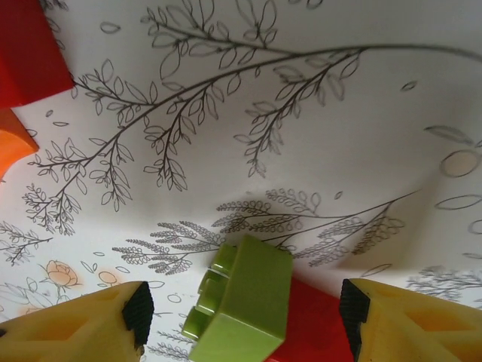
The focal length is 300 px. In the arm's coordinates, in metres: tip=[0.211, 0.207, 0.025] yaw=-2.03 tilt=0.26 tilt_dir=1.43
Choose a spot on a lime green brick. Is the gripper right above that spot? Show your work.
Lime green brick: at (244, 301)
Spot straight below the gripper: (246, 292)
Gap right in the picture ≈ 0.002 m
Gap up in the picture ≈ 0.007 m (measured parallel to the ground, though from here the point appears below the landing spot)
Picture right, in the arm's axes = (cos(yaw), sin(yaw)) = (cos(-2.03), sin(-2.03)) = (-0.443, -0.896)
Picture up, in the arm's axes = (-sin(yaw), cos(yaw)) = (0.896, -0.443)
Move = gap right × picture right + gap up × picture up = 0.002 × (-0.443, -0.896) + 0.007 × (0.896, -0.443) = (0.005, -0.005) m
New position = tip + move = (0.211, 0.207) + (0.005, -0.005) = (0.216, 0.202) m
Length of the move = √(0.005² + (-0.005)²) = 0.007 m
Lined up (within 0.02 m)? 0.007 < 0.02, so yes
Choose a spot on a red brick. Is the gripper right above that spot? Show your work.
Red brick: at (320, 332)
Spot straight below the gripper: (246, 292)
Gap right in the picture ≈ 0.025 m
Gap up in the picture ≈ -0.018 m
Picture right, in the arm's axes = (cos(yaw), sin(yaw)) = (cos(-2.03), sin(-2.03)) = (-0.443, -0.896)
Picture up, in the arm's axes = (-sin(yaw), cos(yaw)) = (0.896, -0.443)
Move = gap right × picture right + gap up × picture up = 0.025 × (-0.443, -0.896) + (-0.018) × (0.896, -0.443) = (-0.027, -0.014) m
New position = tip + move = (0.211, 0.207) + (-0.027, -0.014) = (0.184, 0.193) m
Length of the move = √((-0.027)² + (-0.014)²) = 0.030 m
Lined up (within 0.02 m)? 0.030 ≥ 0.02, so no
